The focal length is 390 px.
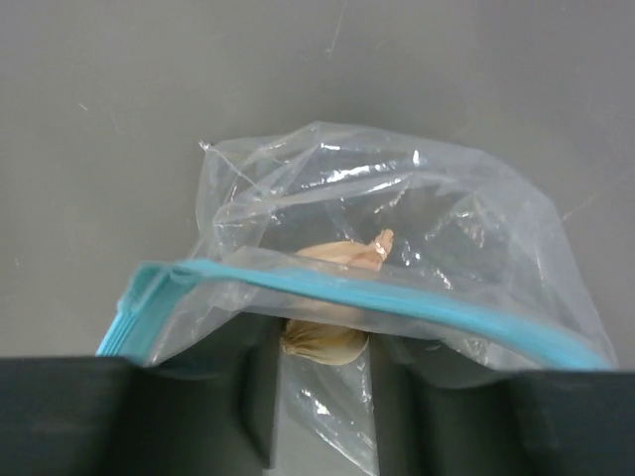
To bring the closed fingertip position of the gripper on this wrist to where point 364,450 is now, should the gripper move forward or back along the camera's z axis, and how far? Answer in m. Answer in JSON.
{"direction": "forward", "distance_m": 0.026}

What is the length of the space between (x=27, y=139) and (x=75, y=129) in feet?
0.08

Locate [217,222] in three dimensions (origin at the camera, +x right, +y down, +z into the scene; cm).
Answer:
(-4.5, -0.7, 16.6)

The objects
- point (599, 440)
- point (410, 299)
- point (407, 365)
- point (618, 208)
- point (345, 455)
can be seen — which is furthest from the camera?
point (345, 455)

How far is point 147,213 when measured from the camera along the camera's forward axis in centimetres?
17.1

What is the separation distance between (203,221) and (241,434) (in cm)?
12.0

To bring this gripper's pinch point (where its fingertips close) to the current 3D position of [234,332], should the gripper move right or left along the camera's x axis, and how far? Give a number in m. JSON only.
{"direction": "left", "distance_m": 0.022}

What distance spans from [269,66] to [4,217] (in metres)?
0.14

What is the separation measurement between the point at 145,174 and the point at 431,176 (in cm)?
12.3

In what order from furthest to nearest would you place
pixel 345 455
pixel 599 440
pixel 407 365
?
pixel 345 455, pixel 407 365, pixel 599 440

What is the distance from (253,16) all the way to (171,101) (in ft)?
0.16

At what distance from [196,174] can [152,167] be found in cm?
2.1

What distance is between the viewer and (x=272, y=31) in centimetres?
15.9

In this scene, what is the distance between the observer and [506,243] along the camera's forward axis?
0.16 metres

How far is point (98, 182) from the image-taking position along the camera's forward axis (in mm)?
172

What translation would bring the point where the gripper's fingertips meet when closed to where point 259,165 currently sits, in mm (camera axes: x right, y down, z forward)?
(-28, -50, 14)

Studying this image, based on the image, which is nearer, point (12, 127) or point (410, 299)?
point (410, 299)

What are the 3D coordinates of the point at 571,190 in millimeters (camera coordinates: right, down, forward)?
(101, -19, 156)

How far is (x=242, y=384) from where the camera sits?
0.06 meters

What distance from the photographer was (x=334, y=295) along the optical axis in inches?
4.21

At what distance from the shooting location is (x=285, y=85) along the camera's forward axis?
161 mm

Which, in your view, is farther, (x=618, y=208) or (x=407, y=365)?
(x=618, y=208)

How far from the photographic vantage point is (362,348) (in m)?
0.13

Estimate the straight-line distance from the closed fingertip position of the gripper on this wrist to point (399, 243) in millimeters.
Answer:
37

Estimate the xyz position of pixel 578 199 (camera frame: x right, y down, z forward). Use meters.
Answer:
(0.104, -0.016, 0.156)

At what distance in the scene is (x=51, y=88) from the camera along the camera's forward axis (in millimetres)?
169

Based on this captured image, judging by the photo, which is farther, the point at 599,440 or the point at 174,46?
the point at 174,46
